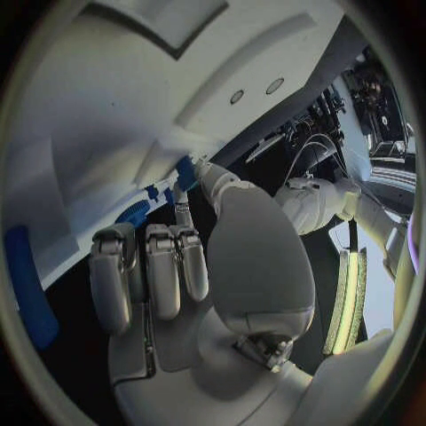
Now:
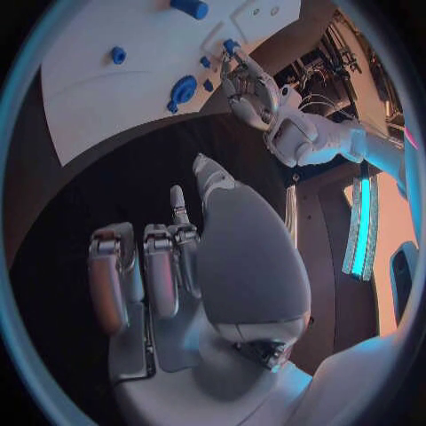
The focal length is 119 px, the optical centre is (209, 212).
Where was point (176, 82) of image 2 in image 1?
[119, 215]
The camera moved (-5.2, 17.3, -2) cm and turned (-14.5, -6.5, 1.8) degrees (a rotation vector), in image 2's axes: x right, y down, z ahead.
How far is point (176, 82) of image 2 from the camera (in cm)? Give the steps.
Match in image 1: (119, 215)
Lens distortion: too large to triangulate
Depth ≈ 17.5 cm
